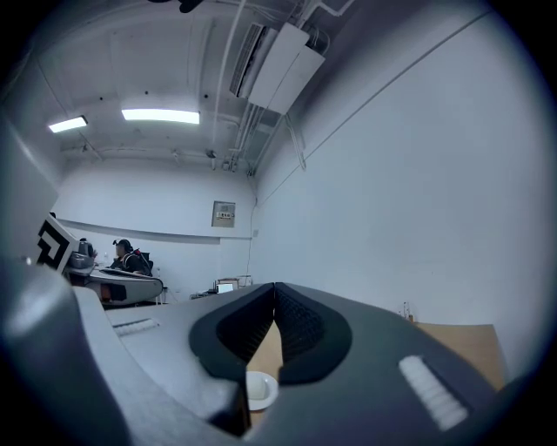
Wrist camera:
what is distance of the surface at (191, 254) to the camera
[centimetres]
Approx. 205.0 centimetres

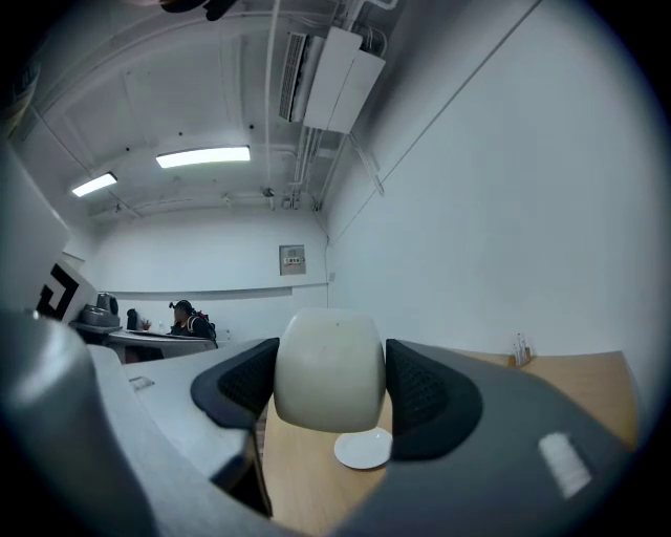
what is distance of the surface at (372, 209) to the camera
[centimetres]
Approx. 142.0 centimetres

